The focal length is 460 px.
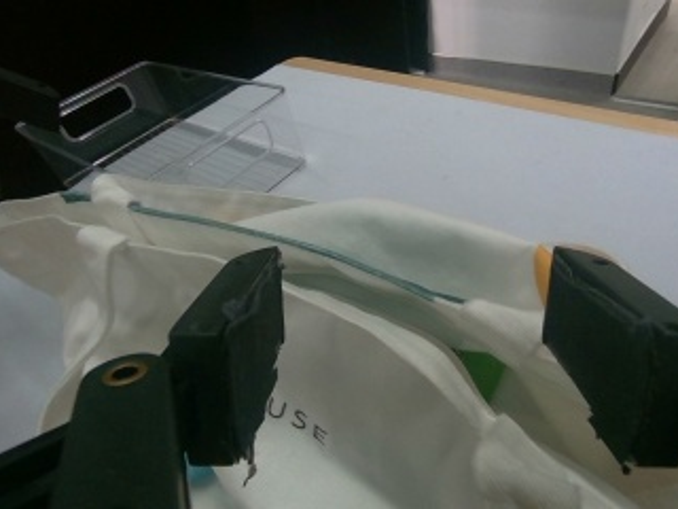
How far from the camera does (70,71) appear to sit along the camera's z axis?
1.051 meters

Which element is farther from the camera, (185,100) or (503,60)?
(503,60)

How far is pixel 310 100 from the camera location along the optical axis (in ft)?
1.804

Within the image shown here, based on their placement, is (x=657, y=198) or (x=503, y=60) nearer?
(x=657, y=198)

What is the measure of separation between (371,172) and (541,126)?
165 mm

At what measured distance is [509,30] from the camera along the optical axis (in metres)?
1.654

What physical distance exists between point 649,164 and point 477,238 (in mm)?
213

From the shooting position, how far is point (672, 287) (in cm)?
26.6

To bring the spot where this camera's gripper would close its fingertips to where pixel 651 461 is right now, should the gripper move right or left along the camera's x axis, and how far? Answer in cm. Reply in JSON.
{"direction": "right", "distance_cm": 3.0}

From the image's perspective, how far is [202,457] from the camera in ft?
0.231

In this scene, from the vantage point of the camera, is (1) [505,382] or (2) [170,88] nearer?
(1) [505,382]

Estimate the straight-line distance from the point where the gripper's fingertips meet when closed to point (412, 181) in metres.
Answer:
0.298

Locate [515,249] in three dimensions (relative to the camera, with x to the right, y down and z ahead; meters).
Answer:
(0.091, -0.003, 0.229)

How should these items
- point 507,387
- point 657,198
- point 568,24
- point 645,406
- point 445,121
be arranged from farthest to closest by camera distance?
1. point 568,24
2. point 445,121
3. point 657,198
4. point 507,387
5. point 645,406

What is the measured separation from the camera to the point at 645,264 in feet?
0.924

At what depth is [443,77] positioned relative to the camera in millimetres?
1932

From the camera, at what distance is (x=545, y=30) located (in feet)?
5.172

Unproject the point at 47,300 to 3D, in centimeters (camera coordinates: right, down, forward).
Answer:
(-23.7, 3.7, 39.4)

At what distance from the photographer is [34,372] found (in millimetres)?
340

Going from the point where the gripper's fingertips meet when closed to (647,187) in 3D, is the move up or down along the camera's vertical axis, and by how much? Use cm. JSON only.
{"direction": "up", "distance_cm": 5.9}

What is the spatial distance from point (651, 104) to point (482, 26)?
2.200 feet

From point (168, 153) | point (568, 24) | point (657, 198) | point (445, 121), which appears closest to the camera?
point (657, 198)

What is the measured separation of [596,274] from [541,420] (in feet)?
0.541

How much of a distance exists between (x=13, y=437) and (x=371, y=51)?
1.378 meters

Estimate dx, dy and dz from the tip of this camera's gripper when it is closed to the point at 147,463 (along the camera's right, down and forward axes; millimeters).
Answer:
(-39, 14, -60)

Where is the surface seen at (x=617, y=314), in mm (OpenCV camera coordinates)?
(46, 10, 72)

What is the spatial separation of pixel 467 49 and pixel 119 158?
162.7cm
